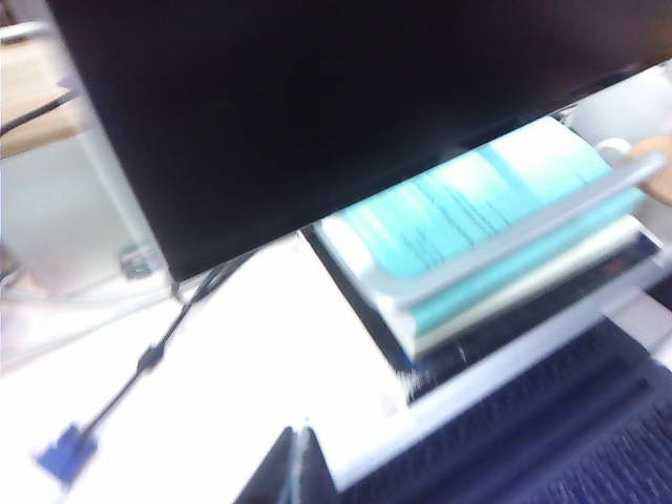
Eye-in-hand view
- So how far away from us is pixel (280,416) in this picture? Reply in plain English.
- Depth: 39.7 centimeters.
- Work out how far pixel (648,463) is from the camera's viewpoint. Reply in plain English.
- It's 36.6 centimeters away.
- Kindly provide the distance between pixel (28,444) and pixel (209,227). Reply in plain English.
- It's about 28.2 centimeters.
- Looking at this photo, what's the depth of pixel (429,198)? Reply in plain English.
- 41.3 centimeters from the camera.
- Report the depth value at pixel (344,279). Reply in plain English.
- Maybe 41.8 centimeters.
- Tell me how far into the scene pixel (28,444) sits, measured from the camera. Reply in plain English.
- 38.0 centimeters, roughly.
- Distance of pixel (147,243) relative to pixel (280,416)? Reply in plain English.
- Just about 21.9 centimeters.
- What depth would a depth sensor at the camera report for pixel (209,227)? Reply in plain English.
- That's 24.4 centimeters.
